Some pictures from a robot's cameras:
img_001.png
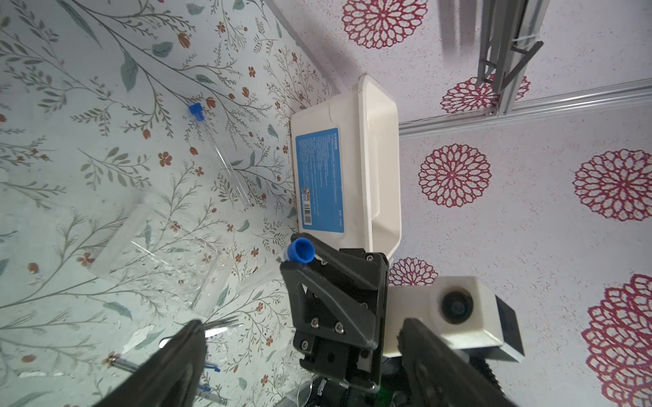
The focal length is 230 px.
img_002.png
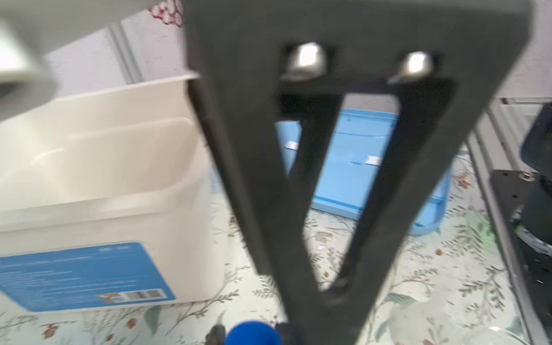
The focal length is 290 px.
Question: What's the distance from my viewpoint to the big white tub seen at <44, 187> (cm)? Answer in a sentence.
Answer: The depth of the big white tub seen at <44, 187> is 41.4 centimeters.

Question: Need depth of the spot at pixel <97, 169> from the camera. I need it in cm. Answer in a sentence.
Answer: The depth at the spot at pixel <97, 169> is 43.6 centimeters.

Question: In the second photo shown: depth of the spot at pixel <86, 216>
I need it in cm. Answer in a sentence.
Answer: Looking through the camera, the spot at pixel <86, 216> is about 19.9 centimeters away.

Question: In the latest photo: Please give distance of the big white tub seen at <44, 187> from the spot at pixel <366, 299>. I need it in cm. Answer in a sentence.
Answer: distance from the big white tub seen at <44, 187> to the spot at pixel <366, 299> is roughly 50.6 centimeters

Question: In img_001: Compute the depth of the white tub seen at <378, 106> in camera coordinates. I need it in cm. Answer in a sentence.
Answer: The white tub seen at <378, 106> sits 52.3 centimeters from the camera.

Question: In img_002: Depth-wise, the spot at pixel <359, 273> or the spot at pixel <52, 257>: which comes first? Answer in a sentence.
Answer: Checking the spot at pixel <359, 273> against the spot at pixel <52, 257>, the one with less depth is the spot at pixel <359, 273>.

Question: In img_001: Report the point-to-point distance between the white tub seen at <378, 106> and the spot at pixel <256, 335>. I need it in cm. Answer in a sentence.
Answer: The spot at pixel <256, 335> lies at a distance from the white tub seen at <378, 106> of about 51.1 centimeters.

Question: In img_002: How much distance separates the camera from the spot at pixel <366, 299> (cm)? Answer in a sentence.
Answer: The spot at pixel <366, 299> has a depth from the camera of 7.2 centimeters.

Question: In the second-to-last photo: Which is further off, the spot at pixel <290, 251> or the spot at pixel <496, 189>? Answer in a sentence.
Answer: Of the spot at pixel <290, 251> and the spot at pixel <496, 189>, the camera is farther from the spot at pixel <496, 189>.

